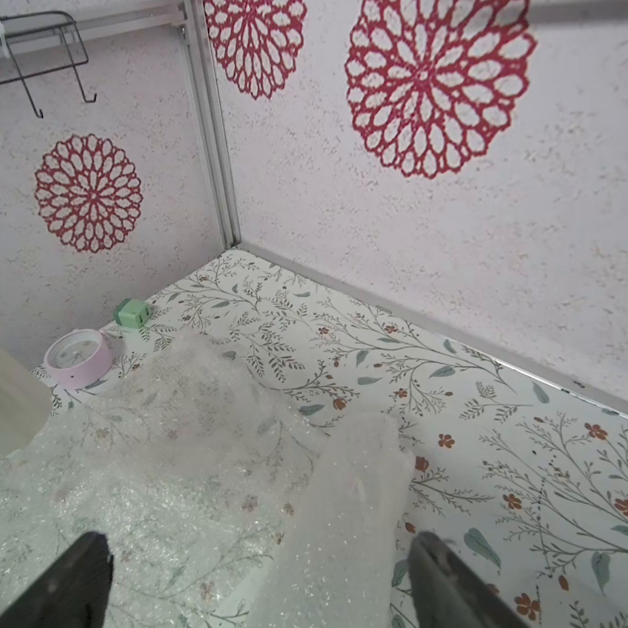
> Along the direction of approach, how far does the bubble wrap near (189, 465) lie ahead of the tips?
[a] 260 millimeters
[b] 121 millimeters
[a]
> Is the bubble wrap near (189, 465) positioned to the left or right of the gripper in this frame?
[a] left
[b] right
[a]
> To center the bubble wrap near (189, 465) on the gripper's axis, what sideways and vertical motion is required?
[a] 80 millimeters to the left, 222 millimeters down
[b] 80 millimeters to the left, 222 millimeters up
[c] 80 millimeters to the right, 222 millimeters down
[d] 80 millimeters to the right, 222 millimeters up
[a]
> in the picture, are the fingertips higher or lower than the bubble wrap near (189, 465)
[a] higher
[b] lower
[b]
